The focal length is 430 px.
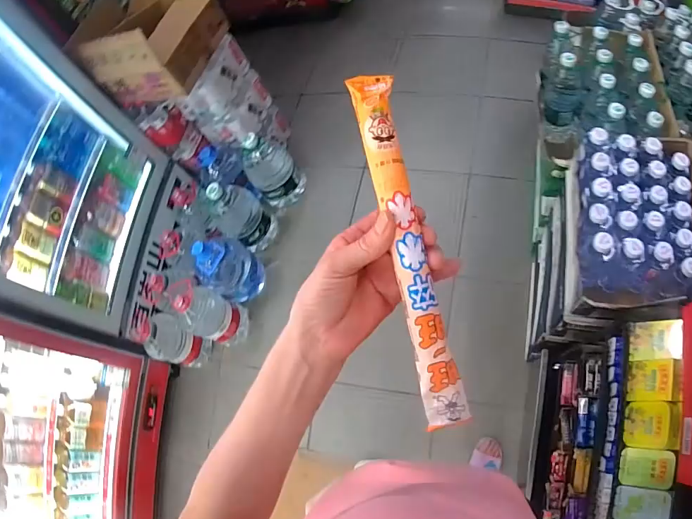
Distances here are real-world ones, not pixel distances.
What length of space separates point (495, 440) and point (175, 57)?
141.9 cm

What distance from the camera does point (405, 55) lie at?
1.905 meters

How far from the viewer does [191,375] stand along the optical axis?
1.504m

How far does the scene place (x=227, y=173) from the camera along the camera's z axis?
157.3 centimetres

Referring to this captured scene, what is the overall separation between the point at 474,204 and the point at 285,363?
1.262 m

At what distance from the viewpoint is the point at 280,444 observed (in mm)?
309

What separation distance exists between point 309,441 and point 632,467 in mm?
1050

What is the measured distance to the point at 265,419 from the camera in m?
0.311

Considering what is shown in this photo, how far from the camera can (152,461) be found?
52.71 inches

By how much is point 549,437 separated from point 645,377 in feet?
1.472

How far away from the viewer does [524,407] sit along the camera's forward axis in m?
1.162

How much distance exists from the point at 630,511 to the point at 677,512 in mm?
96

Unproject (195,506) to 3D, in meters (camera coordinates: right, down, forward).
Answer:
(-0.136, 0.192, 0.301)

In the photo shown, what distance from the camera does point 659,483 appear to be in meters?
0.427

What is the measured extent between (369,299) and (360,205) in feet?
4.033

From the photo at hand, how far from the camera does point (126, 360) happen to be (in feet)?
4.241

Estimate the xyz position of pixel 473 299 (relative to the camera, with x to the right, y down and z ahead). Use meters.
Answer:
(0.402, 0.124, 1.324)

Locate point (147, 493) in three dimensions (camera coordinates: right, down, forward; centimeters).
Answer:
(-77.0, 77.9, 128.4)
